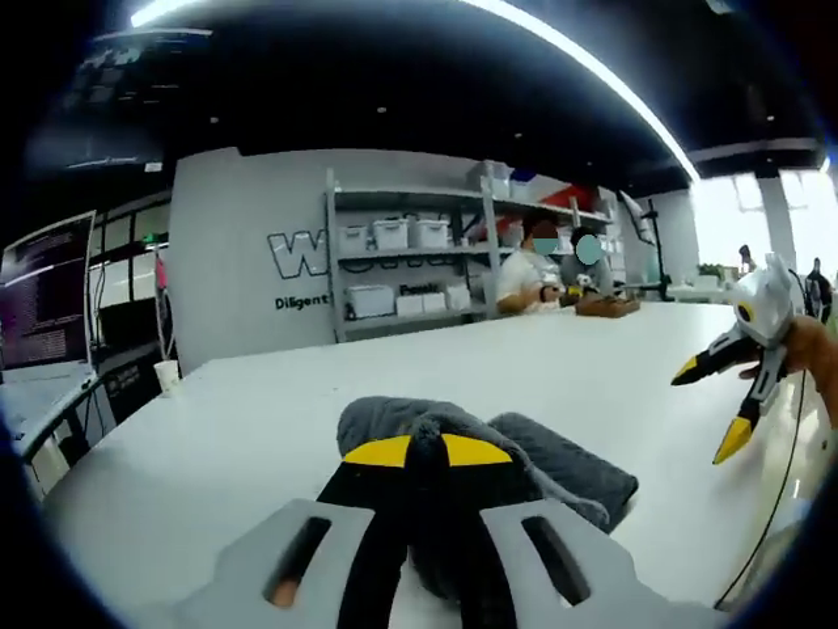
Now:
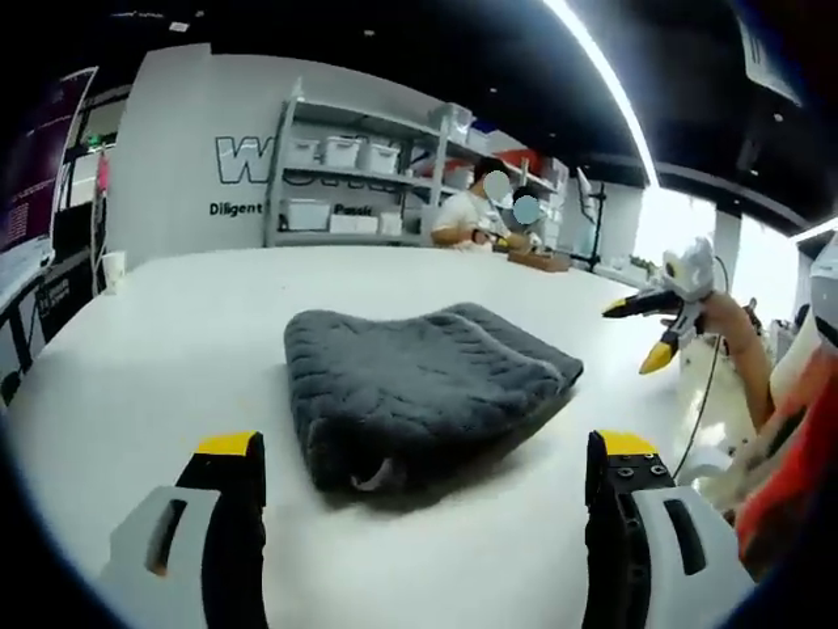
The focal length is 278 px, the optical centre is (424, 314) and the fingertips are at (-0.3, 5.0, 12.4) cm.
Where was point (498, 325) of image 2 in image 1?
[542, 442]
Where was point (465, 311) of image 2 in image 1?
[508, 424]
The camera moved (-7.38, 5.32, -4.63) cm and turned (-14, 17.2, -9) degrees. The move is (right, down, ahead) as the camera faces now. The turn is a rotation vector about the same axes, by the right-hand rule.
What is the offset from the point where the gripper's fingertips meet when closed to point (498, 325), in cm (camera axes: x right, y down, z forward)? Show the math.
Match in image 1: (542, 442)
Lens distortion: too large to triangulate
Depth by eye ≈ 32.7 cm
Right of the camera ≈ 8.9 cm
Down from the camera ≈ 1.3 cm
Offset = (right, down, depth) − fingertips = (8.9, 1.3, 32.7) − (-0.3, 5.0, 12.4) = (9.2, -3.7, 20.3) cm
Between the fingers? no
